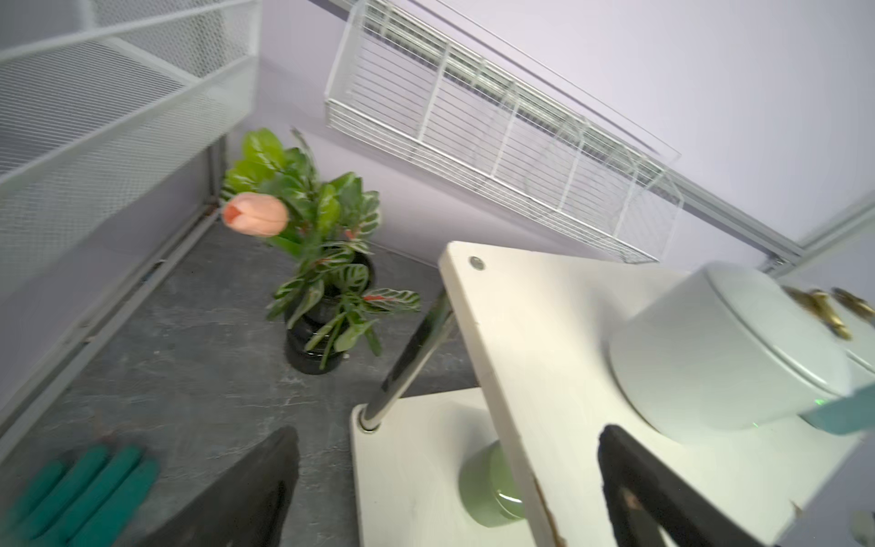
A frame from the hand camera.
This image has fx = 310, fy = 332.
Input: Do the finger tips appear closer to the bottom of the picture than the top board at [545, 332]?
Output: Yes.
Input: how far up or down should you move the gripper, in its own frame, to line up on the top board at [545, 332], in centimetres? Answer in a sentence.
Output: Go 3.3cm down.
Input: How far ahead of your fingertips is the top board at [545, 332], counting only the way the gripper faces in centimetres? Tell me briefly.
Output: About 9.5cm.
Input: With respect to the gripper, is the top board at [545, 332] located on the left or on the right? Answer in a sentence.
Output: I'm going with right.
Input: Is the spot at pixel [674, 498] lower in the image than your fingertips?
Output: Yes.
